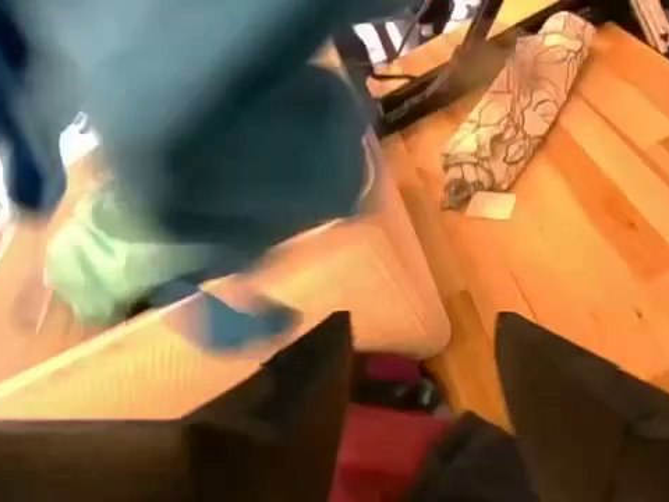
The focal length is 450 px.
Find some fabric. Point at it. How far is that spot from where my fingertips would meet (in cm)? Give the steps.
Where the fingertips would meet: pixel (427, 333), depth ~ 11.0 cm
Fabric: pixel (491, 147), depth ~ 49.2 cm
Forward = object depth - fingertip depth = 49.2 - 11.0 = 38.2 cm
Right of the fingertips ~ 10.5 cm
Down from the fingertips ~ -13.7 cm
Straight-line distance = sqrt(forward**2 + right**2 + down**2) = sqrt(38.2**2 + 10.5**2 + (-13.7)**2) = 41.9 cm
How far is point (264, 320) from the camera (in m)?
0.300
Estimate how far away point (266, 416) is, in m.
0.059
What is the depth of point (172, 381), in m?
0.321
